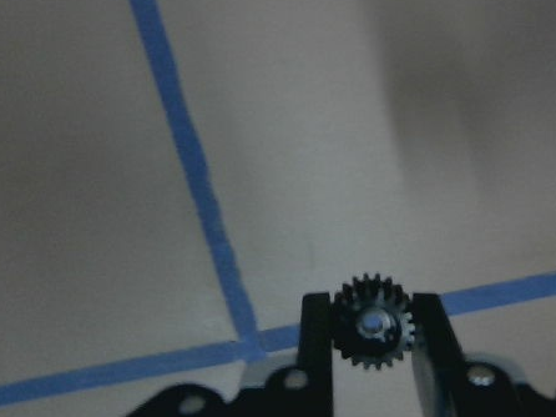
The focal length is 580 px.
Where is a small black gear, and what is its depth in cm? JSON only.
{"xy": [373, 327], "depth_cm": 14.6}
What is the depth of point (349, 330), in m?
0.147
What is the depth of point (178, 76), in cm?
21.8
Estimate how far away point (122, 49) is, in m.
0.217
